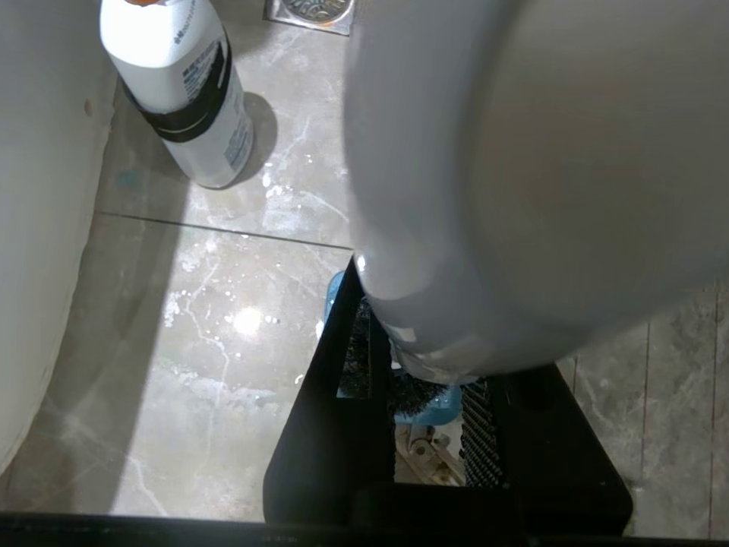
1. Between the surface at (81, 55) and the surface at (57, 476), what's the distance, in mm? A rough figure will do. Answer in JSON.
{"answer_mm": 387}
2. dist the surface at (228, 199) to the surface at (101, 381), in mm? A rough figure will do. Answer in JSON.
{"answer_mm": 214}
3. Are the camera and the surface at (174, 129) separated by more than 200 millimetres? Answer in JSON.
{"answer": true}
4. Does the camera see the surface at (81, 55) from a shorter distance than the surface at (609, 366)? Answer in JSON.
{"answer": true}
